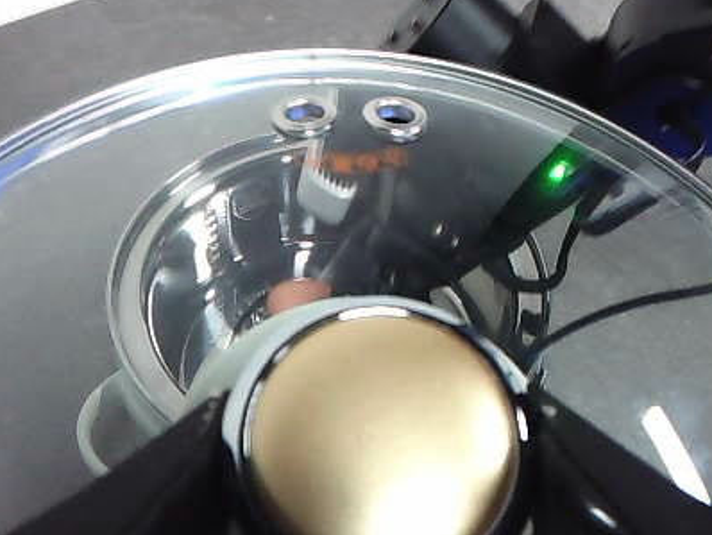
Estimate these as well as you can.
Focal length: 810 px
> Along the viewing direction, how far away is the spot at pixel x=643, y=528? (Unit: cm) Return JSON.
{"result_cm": 9}
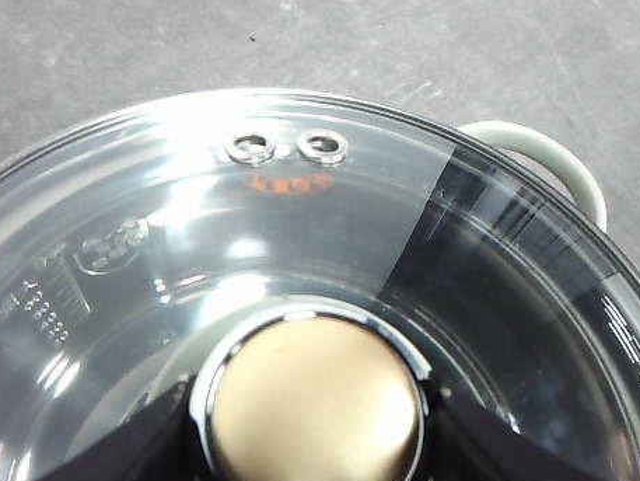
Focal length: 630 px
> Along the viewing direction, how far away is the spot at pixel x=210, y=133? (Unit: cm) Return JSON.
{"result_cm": 20}
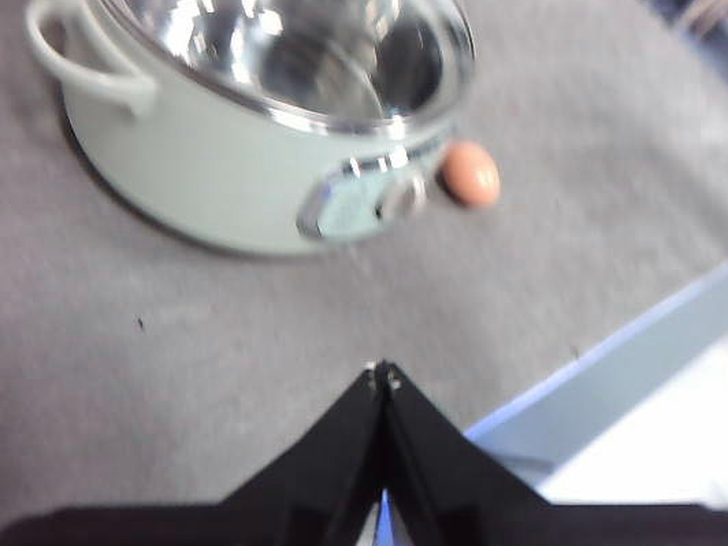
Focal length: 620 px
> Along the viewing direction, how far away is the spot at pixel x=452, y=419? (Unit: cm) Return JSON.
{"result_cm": 41}
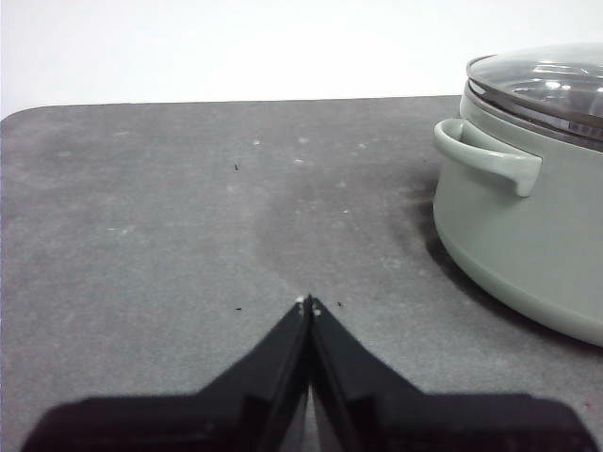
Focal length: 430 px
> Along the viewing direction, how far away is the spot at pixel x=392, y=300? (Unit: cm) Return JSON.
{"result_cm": 31}
